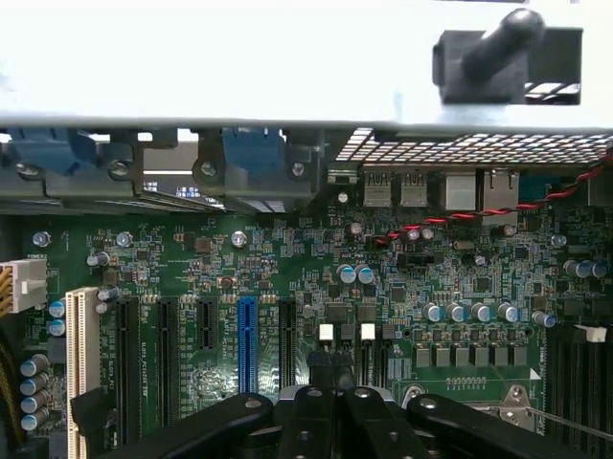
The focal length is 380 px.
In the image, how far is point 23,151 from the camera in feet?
0.239

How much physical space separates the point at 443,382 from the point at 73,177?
197mm

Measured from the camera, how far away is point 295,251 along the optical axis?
198mm

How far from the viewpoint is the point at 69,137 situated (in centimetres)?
7.2

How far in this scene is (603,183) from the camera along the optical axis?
17.9cm

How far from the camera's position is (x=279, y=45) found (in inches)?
1.83

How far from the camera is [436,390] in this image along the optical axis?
0.663 feet

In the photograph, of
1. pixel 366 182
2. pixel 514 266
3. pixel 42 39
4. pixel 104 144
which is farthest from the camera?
pixel 514 266

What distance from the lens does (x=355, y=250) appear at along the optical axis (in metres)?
0.199

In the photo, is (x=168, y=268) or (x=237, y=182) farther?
(x=168, y=268)

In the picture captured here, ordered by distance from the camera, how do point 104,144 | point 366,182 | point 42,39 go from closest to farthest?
point 42,39 < point 104,144 < point 366,182

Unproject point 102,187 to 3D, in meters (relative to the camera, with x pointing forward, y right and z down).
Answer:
(0.086, -0.047, -0.011)

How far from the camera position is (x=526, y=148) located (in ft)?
0.451

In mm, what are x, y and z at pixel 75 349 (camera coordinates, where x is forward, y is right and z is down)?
(181, -112, 56)

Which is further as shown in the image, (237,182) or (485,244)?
(485,244)

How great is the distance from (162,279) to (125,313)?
0.024 metres

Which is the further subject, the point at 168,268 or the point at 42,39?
the point at 168,268

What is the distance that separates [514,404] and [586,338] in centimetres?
5.1

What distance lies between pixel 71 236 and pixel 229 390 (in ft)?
0.377

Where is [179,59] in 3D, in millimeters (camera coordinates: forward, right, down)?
(46, -15, -21)

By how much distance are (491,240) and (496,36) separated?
18.1cm

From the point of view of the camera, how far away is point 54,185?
8.5 cm

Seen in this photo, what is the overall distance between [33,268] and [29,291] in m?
0.011
